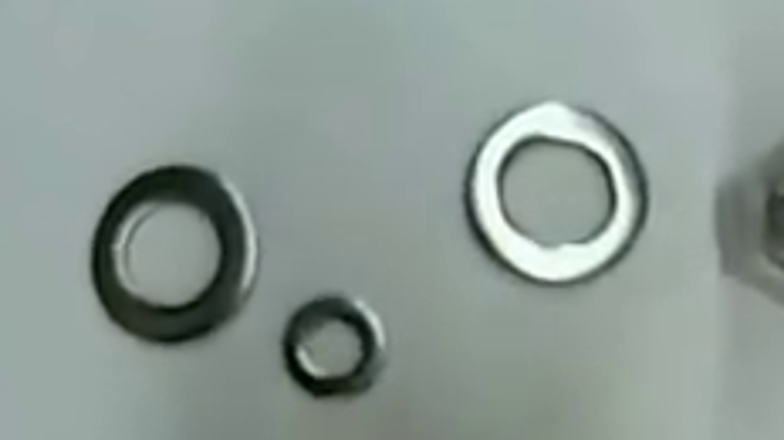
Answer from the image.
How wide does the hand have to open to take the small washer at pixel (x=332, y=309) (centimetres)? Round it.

About 2 centimetres.

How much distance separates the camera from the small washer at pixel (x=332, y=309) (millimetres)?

About 131 millimetres.

